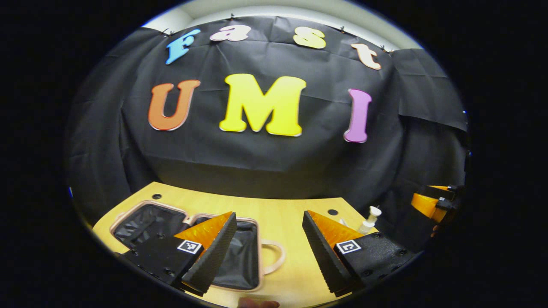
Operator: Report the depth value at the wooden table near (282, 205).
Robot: The depth is 556 millimeters.
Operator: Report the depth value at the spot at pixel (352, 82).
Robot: The depth is 489 millimeters.
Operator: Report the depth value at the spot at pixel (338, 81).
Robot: The depth is 490 millimeters.
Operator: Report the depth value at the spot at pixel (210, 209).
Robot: The depth is 450 millimeters.
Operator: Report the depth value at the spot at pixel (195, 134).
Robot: The depth is 505 millimeters.
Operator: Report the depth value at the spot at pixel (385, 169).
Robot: The depth is 597 millimeters.
